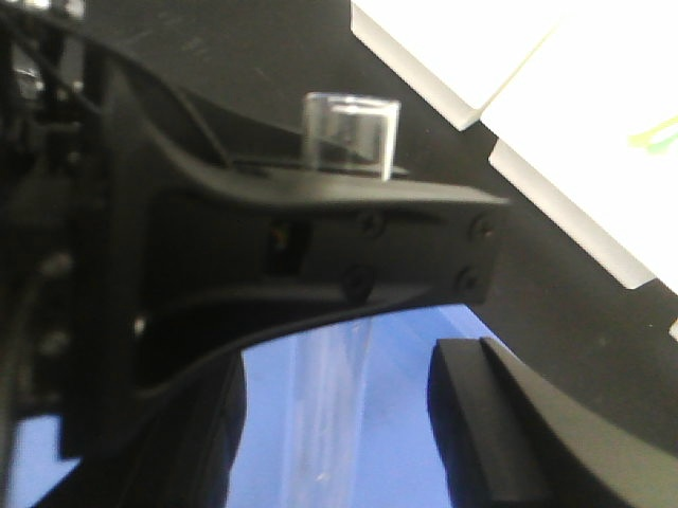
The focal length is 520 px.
Question: What distance separates the spot at pixel column 209, row 287 from the camera?
Answer: around 2.8 inches

Question: How far apart, point to point, are the spot at pixel column 376, row 164 and the spot at pixel column 107, row 392?
Answer: around 2.4 inches

Question: Tell me how far it is between the spot at pixel column 662, row 329 and the spot at pixel column 358, row 454.
Answer: around 8.8 inches

Question: What's the camera depth reading for the spot at pixel column 629, row 468?
Answer: around 2.5 inches

Question: If you measured straight from the spot at pixel column 629, row 468 to the spot at pixel column 209, row 287 with a ruler, what would you get?
Answer: around 2.2 inches

